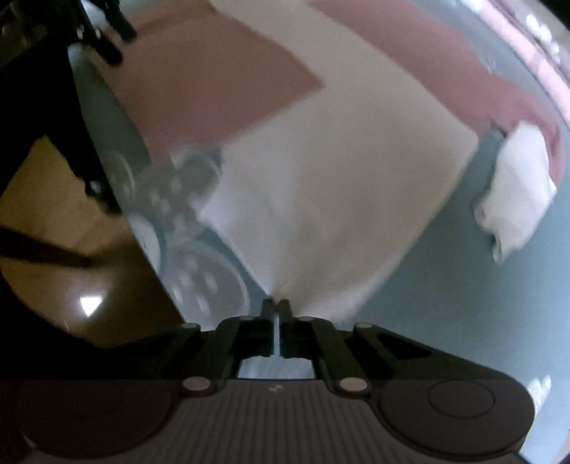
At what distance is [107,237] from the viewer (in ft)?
2.488

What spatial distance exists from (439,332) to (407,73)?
0.253m

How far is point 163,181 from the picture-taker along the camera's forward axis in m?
0.184

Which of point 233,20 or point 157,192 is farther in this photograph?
point 233,20

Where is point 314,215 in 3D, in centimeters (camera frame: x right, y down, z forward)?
(2.5, -2.1, 18.5)

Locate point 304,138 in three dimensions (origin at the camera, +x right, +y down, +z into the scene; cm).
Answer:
(2.0, -8.3, 19.5)

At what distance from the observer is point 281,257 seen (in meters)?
0.179

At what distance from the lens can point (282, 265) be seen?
0.582ft

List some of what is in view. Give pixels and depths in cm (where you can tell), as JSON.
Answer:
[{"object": "white cuff", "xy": [517, 188]}, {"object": "wooden floor", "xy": [53, 214], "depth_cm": 75.0}]

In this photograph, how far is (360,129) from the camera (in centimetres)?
19.8

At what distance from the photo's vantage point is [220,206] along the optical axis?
0.606 ft

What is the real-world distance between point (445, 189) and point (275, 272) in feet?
0.545

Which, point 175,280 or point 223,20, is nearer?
point 175,280

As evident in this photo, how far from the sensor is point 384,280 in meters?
0.178

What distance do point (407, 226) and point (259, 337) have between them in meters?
0.151

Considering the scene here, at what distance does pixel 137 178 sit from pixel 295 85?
152 millimetres

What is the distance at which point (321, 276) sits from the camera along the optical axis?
0.177m
